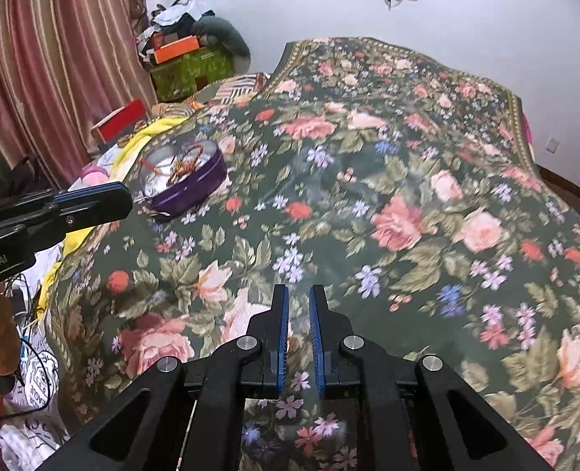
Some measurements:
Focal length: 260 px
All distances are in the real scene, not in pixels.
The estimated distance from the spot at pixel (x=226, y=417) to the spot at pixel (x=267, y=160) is 25 cm.
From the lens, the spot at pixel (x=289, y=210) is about 23 cm away.
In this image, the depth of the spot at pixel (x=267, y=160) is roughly 27 cm.
